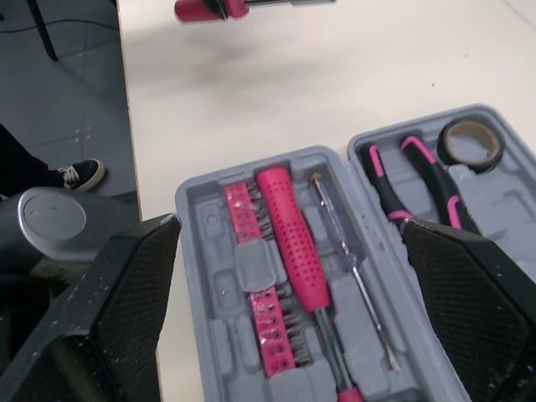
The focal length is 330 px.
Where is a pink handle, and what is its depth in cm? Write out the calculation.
Pixel: (295, 240)
Endpoints: (269, 169), (318, 308)
Span in the image = √((318 − 269)² + (308 − 169)²) = 147 px
Actual span ≈ 10.0 cm
Distance = focal length × actual span ÷ span in the image = 330 × 10.0 ÷ 147 = 22.4 cm
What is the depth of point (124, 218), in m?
0.380
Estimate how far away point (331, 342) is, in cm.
18.4
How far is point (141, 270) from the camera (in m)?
0.070
